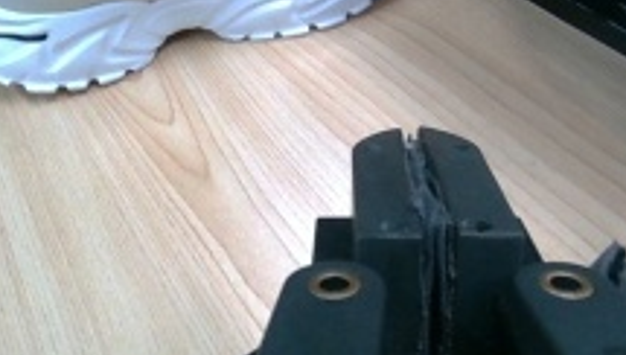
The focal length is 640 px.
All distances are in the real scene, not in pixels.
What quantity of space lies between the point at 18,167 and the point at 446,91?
0.190 meters

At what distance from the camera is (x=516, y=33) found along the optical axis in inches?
11.57

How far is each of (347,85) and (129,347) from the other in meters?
0.142

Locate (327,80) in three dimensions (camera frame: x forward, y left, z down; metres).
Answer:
(0.291, -0.007, -0.045)

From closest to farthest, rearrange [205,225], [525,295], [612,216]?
[525,295] → [612,216] → [205,225]

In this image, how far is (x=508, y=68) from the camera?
279mm

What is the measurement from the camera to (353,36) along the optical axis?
309 millimetres

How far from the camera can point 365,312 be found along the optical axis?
0.065 metres

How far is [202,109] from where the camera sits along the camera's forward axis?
0.955 ft

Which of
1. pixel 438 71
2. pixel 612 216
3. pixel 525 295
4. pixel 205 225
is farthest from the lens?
pixel 438 71

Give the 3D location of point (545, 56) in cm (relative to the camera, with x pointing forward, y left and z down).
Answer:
(28.0, -10.7, -5.5)

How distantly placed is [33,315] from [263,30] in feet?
0.535

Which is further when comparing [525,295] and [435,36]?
[435,36]

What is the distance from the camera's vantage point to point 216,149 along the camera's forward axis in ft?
0.897

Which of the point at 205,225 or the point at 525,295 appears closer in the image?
the point at 525,295

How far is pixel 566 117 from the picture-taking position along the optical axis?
0.837 ft

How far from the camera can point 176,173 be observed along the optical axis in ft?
0.879

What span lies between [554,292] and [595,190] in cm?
18.3

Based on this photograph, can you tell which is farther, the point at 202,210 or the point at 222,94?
the point at 222,94

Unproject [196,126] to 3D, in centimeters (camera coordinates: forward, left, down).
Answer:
(28.4, 5.1, -2.3)

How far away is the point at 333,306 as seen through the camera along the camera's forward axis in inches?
2.60

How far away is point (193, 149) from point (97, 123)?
5.3 centimetres

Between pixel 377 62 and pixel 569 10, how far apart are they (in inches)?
3.73
